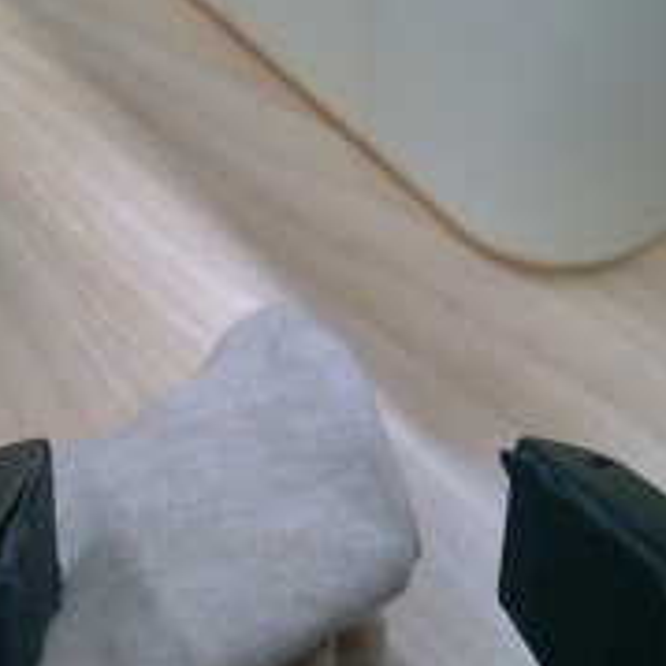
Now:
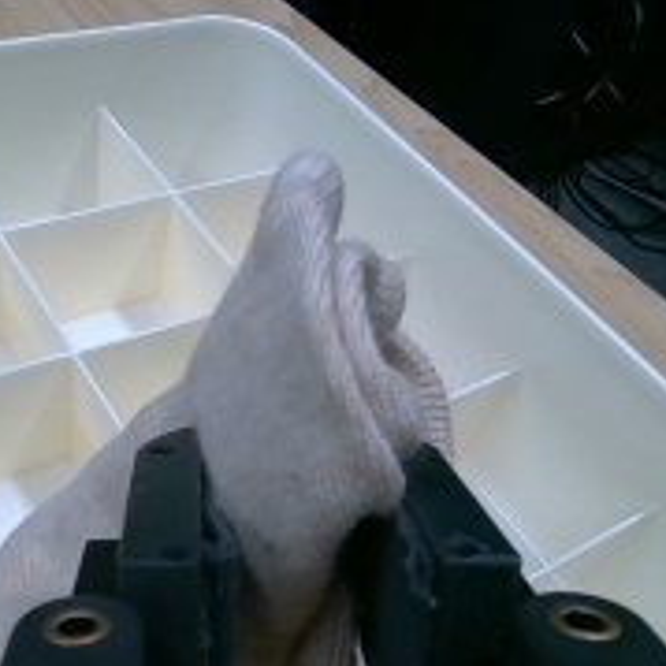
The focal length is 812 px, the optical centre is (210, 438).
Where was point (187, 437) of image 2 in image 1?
on the gripper
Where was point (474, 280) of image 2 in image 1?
out of view
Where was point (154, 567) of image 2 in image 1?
on the gripper
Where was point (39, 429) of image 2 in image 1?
out of view
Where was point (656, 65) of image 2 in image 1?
out of view
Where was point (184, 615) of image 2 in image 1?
on the gripper
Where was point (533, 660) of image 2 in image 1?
on the gripper
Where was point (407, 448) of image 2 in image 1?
on the gripper
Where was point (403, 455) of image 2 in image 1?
on the gripper
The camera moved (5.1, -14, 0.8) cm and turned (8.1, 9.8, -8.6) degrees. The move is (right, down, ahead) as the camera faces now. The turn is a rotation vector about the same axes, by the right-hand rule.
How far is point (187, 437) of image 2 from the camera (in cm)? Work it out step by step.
Match in image 1: it moves with the camera, so can't triangulate
Estimated depth ≈ 9.9 cm
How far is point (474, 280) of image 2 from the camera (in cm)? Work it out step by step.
Match in image 1: out of view, so can't triangulate
Estimated depth ≈ 25.8 cm
